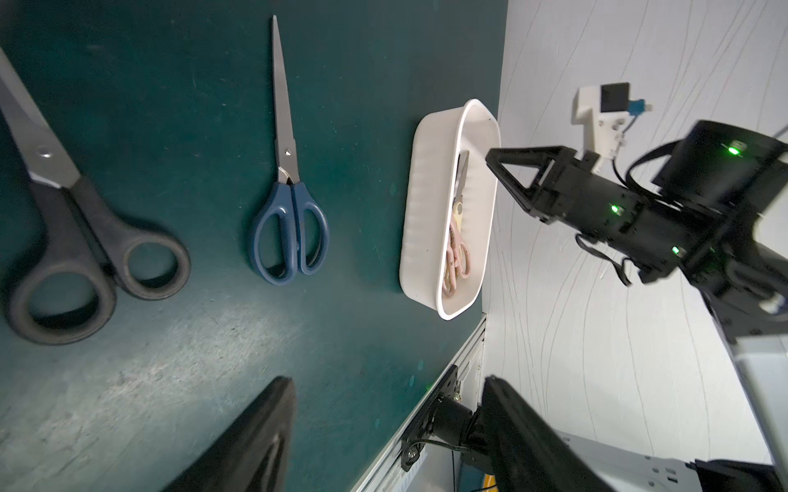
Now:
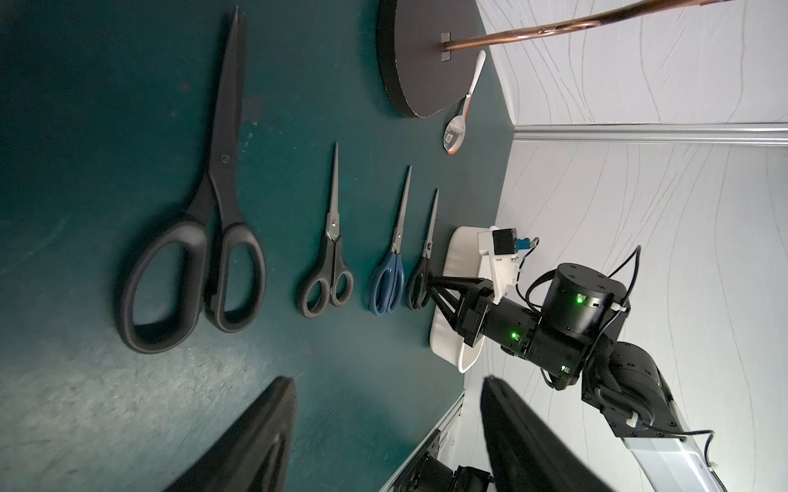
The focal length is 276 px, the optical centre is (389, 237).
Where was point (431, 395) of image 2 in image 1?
[435, 336]
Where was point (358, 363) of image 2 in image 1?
[275, 352]
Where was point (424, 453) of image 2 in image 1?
[438, 395]
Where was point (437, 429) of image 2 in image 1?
[453, 365]
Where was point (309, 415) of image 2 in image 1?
[186, 450]
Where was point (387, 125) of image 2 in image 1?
out of view
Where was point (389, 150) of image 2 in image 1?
out of view
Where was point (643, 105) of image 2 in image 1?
out of view
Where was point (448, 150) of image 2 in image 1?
out of view
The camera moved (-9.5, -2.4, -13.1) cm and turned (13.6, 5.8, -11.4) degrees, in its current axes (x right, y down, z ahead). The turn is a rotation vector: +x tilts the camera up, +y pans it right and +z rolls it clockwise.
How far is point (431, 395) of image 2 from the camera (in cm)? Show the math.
Same point in image 1: (435, 336)
Lens distortion: small, but non-square pixels can throw off triangulation
Depth by eye ~ 55.7 cm
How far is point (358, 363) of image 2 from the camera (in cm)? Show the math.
Same point in image 1: (275, 352)
Lens distortion: small
Corrected for the turn = (275, 352) rotated by (-13.6, -5.8, 11.4) degrees = (190, 414)
Parallax in x = 190 - 358 = -168 px
Pixels from centre = 190 - 389 = -199 px
Depth = (focal length * move right - pixels from centre * move ahead) / parallax = (276 * (-9.5) - (-199) * (-13.1)) / (-168) = (-2622 - 2606.9) / (-168) = -5228.9 / (-168) = 31.1 cm
